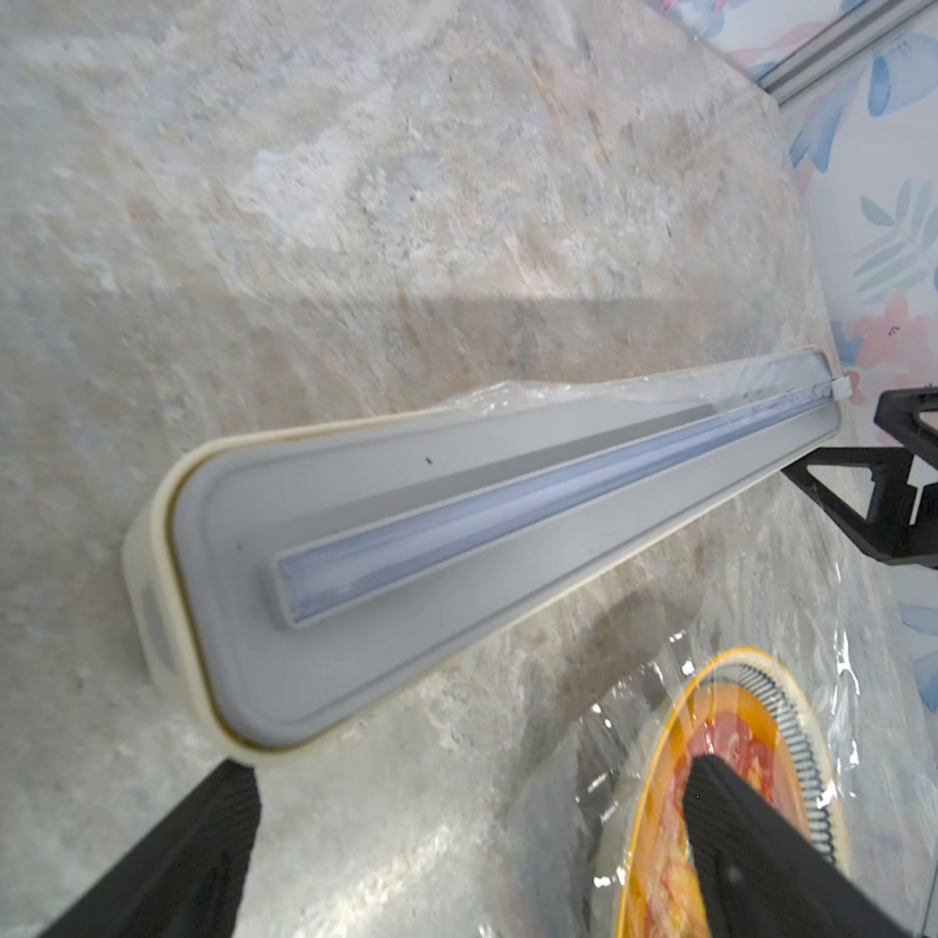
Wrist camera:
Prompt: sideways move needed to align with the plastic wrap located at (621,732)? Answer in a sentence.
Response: The sideways correction needed to align the end effector with the plastic wrap located at (621,732) is 6.4 cm to the right.

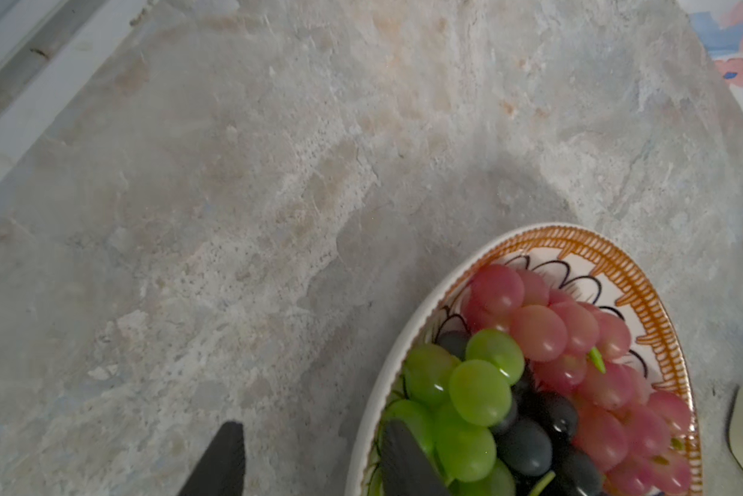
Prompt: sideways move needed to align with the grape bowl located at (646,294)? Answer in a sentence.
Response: The sideways correction needed to align the end effector with the grape bowl located at (646,294) is 15.5 cm to the right.

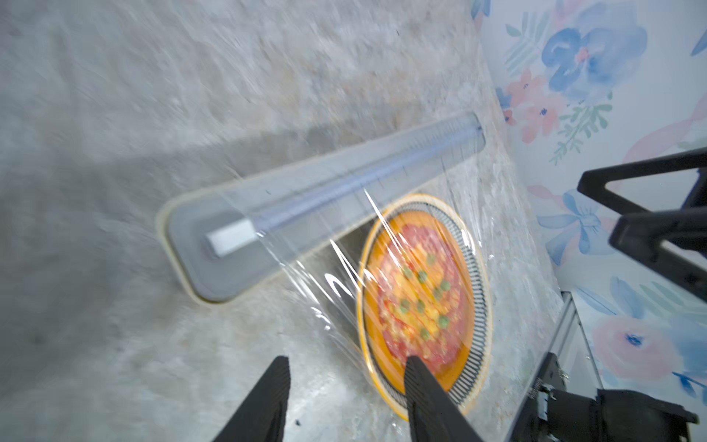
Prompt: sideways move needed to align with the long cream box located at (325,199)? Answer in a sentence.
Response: The sideways correction needed to align the end effector with the long cream box located at (325,199) is 1.5 cm to the left.

